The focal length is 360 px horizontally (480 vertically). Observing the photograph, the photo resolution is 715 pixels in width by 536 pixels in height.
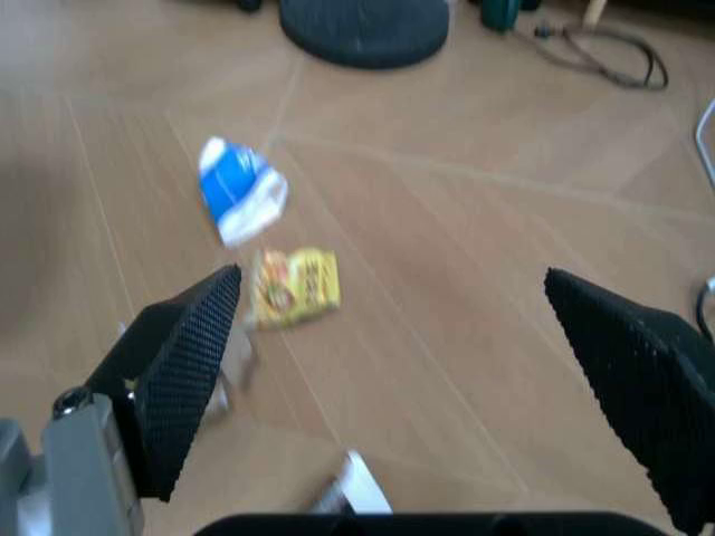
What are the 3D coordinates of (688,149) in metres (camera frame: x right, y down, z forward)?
(0.620, -0.171, 0.664)

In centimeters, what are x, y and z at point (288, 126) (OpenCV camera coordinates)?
(-11.5, -18.9, 63.1)

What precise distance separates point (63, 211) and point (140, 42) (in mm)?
397

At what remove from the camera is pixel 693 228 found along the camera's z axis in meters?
0.556

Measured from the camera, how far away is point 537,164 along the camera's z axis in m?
0.616

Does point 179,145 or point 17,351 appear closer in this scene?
point 17,351

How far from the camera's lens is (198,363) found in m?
0.094

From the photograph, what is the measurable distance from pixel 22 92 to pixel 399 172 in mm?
690

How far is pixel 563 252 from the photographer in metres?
0.514

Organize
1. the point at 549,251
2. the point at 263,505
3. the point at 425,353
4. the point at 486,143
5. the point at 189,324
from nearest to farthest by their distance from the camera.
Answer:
the point at 189,324, the point at 263,505, the point at 425,353, the point at 549,251, the point at 486,143

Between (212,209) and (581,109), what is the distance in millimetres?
706

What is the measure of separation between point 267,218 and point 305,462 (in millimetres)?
262

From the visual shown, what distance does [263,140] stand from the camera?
61.0 cm

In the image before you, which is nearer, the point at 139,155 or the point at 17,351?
the point at 17,351

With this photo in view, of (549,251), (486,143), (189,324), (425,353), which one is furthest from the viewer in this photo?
(486,143)

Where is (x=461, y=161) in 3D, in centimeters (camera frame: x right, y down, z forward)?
(18.0, -13.9, 60.7)

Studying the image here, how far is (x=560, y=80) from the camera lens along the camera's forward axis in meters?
0.768

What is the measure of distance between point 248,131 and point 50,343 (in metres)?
0.363

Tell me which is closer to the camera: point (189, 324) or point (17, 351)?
point (189, 324)

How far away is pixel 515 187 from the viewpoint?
0.581m

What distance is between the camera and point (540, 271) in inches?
19.46

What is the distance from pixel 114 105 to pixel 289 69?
0.324 meters

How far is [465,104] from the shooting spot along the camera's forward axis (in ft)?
2.288
